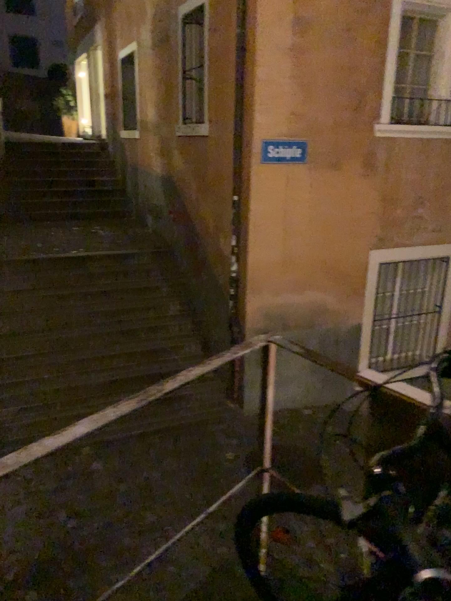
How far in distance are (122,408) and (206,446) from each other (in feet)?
13.5

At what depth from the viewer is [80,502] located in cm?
405

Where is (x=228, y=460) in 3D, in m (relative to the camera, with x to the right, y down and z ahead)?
(0.03, 1.59, 4.73)

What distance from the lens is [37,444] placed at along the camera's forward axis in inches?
35.1

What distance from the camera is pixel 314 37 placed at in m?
4.59

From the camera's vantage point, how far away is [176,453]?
4.82 metres

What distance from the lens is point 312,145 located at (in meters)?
4.91

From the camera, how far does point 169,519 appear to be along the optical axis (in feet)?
13.0

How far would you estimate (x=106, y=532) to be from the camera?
3764mm

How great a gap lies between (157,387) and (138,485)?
3515mm

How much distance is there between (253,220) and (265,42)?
64.0 inches

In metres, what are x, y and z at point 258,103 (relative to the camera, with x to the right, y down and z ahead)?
(0.32, -1.78, 4.63)

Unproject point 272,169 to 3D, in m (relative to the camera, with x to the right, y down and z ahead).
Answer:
(0.47, -1.22, 4.86)

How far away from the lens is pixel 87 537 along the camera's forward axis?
3.70 meters

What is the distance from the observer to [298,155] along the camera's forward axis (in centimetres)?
488
